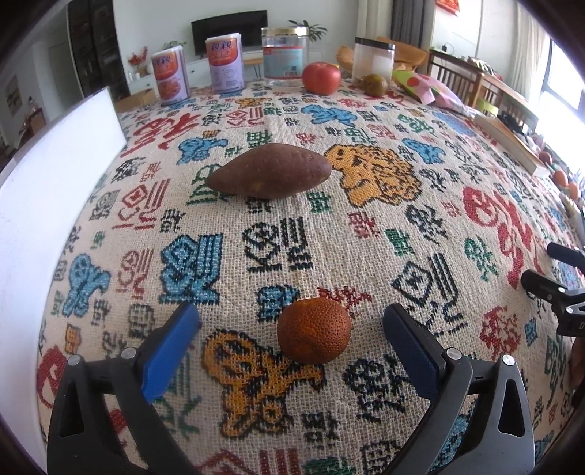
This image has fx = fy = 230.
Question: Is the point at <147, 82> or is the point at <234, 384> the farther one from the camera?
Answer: point at <147, 82>

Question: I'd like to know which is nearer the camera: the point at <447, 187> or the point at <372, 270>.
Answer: point at <372, 270>

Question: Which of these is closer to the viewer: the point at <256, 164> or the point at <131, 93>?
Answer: point at <256, 164>

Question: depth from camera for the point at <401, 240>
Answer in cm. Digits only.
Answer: 14.0

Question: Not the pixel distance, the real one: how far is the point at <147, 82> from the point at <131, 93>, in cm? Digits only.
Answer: 27.6

